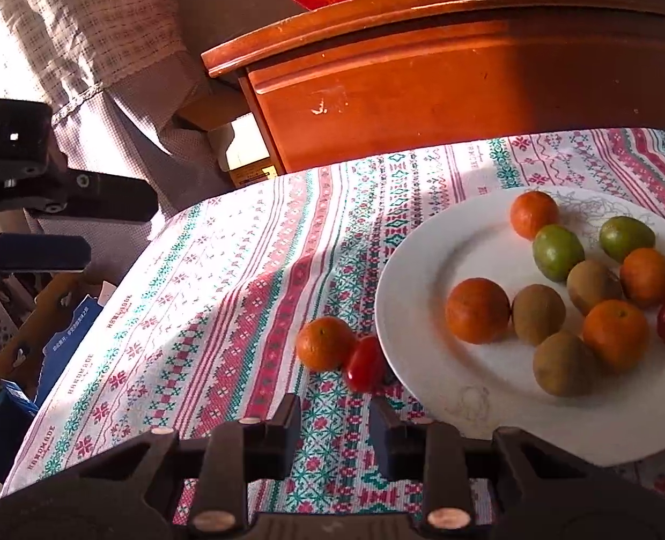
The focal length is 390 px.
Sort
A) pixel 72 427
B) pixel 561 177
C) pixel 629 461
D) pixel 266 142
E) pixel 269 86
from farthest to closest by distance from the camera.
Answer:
pixel 266 142
pixel 269 86
pixel 561 177
pixel 72 427
pixel 629 461

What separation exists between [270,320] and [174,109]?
17.47 inches

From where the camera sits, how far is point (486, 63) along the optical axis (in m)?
0.307

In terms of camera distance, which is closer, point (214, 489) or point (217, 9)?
point (214, 489)

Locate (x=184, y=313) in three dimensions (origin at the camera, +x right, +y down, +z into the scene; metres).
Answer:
(-0.114, 0.032, 0.290)

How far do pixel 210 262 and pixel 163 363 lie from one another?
0.119 metres

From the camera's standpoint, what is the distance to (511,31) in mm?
280

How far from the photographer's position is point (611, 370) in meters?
0.138

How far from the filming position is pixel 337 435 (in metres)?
0.172

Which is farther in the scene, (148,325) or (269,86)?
(269,86)

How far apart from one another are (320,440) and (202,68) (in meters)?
0.692

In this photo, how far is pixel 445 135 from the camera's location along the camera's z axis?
362 mm

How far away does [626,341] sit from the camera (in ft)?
0.432

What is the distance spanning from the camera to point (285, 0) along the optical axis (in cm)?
66.1

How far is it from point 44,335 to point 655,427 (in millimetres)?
686

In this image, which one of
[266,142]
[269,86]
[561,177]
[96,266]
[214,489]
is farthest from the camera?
[96,266]

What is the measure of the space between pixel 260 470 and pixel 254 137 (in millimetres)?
521

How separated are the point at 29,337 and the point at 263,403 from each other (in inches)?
19.29

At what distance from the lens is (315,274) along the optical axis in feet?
0.911

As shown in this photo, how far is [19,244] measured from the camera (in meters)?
0.147

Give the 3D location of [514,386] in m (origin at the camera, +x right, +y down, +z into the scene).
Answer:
(0.080, 0.050, 0.157)

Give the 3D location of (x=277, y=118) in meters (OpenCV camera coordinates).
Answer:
(-0.056, -0.157, 0.390)

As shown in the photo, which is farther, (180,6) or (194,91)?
(180,6)
